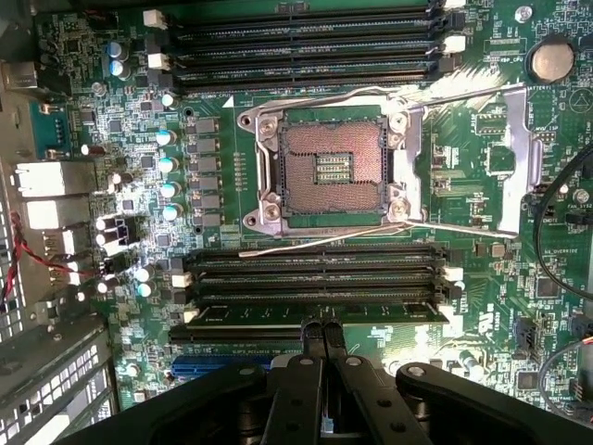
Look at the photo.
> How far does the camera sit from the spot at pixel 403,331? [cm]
The camera is 21.5 centimeters from the spot at pixel 403,331.
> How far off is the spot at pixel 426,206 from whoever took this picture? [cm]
20.3 centimeters or so.
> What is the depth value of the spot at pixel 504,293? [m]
0.208 meters or so.
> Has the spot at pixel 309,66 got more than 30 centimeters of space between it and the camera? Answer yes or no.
No
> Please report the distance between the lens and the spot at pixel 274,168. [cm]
20.3 centimeters from the camera.
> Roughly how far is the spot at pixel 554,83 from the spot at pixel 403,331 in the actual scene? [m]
About 0.156 meters, straight-line.
